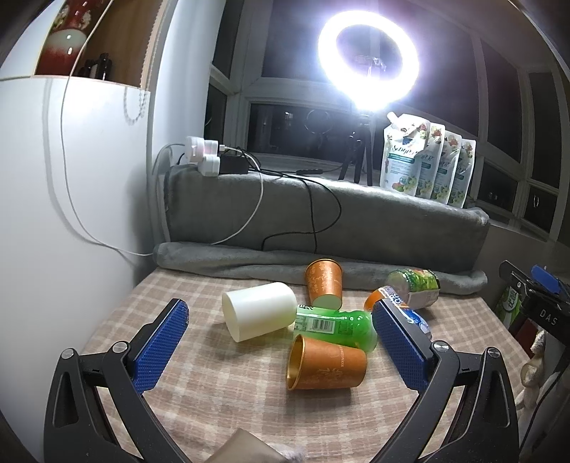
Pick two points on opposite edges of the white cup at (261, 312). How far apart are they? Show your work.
Actual span ≈ 6.7 cm
Endpoints: (255, 286), (266, 333)
Span in the image = sqrt((266 - 255)^2 + (333 - 286)^2) = 48 px
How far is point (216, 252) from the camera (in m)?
0.428
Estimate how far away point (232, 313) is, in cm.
26.8
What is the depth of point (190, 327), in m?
0.296
